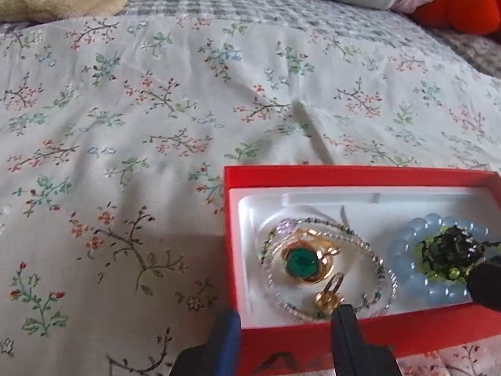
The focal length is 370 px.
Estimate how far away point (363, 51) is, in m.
0.420
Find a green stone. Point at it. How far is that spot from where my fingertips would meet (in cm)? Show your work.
Where the fingertips would meet: at (289, 311), depth ≈ 13.1 cm
Green stone: at (301, 261), depth ≈ 16.8 cm
Ahead = object depth − fingertip depth = 16.8 − 13.1 = 3.7 cm
Right of the fingertips ≈ 0.5 cm
Down from the fingertips ≈ -1.4 cm
Distance = √(ahead² + right² + down²) = √(3.7² + 0.5² + (-1.4)²) = 4.0 cm
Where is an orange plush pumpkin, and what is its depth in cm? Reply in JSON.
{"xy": [473, 3], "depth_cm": 63.0}
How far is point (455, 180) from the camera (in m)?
0.219
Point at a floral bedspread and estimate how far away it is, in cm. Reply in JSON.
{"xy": [56, 159], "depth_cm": 24.1}
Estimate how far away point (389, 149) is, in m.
0.322
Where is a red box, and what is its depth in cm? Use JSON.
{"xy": [292, 347], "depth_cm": 14.5}
